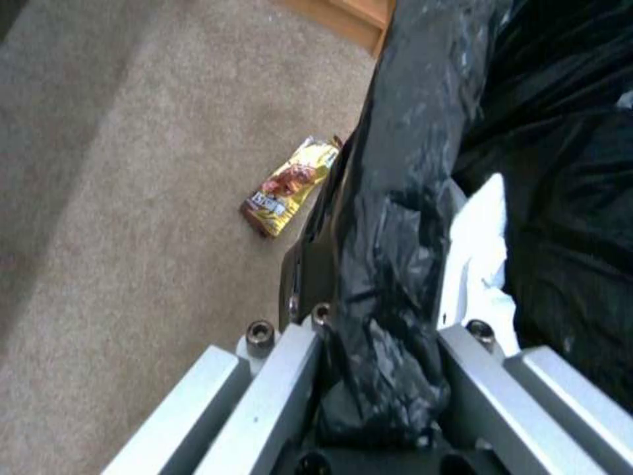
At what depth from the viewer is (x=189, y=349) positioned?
45.2cm

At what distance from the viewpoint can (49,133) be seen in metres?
0.479

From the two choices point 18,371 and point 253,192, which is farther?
point 253,192

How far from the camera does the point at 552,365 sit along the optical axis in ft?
0.249

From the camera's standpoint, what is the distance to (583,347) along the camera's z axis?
0.184 m

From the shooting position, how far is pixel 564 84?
17.9 centimetres

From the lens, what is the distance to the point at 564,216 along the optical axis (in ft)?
0.632

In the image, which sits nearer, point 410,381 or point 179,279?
point 410,381

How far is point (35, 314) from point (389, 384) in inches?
20.06

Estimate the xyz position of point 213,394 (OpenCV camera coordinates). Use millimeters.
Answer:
(-23, 27, 73)

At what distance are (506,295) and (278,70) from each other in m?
0.549

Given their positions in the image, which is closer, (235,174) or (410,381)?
(410,381)

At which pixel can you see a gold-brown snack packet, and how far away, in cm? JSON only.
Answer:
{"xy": [290, 185], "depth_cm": 55.8}

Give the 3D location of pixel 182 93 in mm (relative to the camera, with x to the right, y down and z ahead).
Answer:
(-235, -189, 564)

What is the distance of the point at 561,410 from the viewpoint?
69 millimetres

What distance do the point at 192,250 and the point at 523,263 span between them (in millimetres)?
431

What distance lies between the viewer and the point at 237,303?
491mm

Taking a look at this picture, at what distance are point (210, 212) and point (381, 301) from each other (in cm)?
48.2
